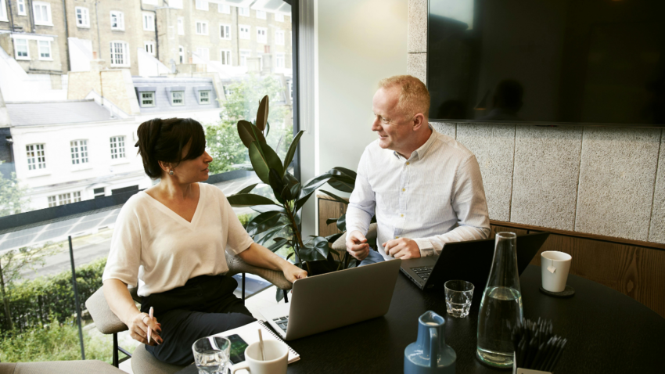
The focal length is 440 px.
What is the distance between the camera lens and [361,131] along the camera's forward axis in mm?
3285

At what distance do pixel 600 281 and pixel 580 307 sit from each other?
4.38ft

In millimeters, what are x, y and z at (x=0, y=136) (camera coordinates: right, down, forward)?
(-1433, -218, 1899)

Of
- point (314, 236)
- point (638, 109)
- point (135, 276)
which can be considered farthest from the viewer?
point (314, 236)

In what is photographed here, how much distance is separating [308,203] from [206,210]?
1.94 metres

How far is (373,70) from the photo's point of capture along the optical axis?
3170 mm

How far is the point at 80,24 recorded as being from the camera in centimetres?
212

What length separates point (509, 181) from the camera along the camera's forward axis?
8.58ft

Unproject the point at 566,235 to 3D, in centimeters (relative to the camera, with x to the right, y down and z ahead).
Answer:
(131, 27, 246)

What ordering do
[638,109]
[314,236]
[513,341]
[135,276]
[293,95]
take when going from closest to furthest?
[513,341] < [135,276] < [638,109] < [314,236] < [293,95]

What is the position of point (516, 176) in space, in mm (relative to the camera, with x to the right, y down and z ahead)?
(1083, -62, 2588)

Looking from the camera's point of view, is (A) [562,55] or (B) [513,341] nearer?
(B) [513,341]

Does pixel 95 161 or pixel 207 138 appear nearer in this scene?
pixel 95 161

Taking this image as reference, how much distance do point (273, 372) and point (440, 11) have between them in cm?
244

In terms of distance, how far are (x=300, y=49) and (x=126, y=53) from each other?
147 centimetres

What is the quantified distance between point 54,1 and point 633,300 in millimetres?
2572

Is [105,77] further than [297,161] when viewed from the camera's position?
No

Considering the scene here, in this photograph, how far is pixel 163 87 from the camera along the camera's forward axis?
2586 mm

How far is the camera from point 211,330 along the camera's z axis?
4.91 ft

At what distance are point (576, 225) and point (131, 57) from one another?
2.61m

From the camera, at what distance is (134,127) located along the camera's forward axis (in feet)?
8.00

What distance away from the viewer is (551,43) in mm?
2367

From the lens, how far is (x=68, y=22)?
2.08 m
